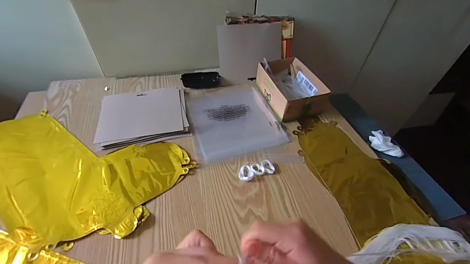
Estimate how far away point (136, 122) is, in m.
0.535
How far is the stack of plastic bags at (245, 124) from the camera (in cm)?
57.7
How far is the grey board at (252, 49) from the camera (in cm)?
65.4
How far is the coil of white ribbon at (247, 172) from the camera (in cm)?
44.7
